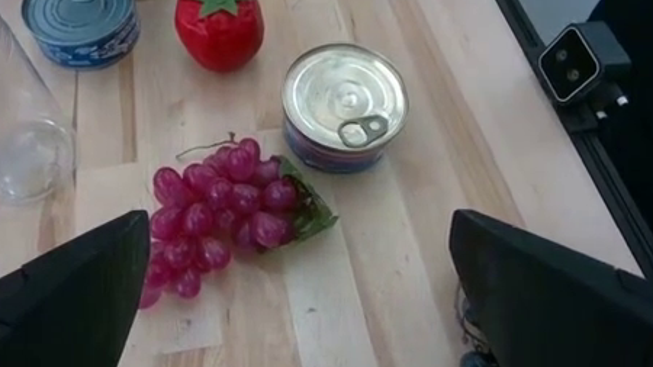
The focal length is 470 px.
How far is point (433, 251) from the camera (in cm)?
30.6
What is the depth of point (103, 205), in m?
0.317
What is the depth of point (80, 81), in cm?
36.5
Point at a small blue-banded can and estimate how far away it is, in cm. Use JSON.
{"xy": [77, 5], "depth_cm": 35.7}
